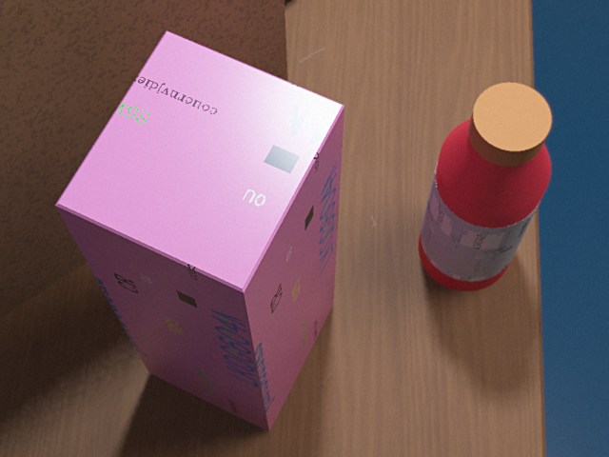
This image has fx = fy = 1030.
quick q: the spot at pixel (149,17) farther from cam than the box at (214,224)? Yes
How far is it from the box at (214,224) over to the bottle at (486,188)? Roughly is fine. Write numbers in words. Fifteen centimetres
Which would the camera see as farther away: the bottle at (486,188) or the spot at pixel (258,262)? The bottle at (486,188)
